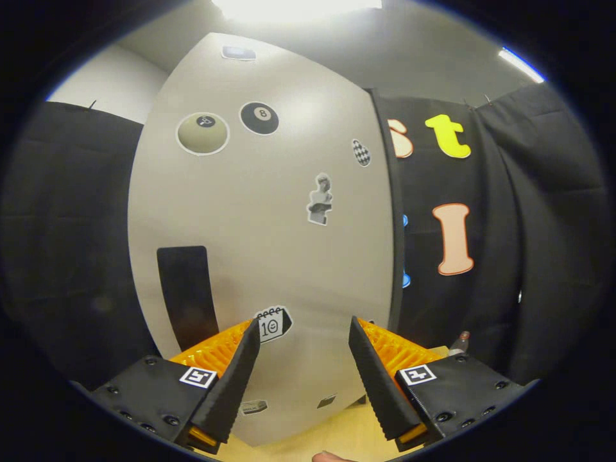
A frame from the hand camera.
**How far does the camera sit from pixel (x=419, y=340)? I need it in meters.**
0.870

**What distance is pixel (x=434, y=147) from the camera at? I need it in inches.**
35.1

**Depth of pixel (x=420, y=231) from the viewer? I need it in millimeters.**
900

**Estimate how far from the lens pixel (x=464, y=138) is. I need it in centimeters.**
83.5

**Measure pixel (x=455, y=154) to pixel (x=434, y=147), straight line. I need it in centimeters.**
13.6

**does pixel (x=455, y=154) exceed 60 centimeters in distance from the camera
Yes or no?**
Yes.

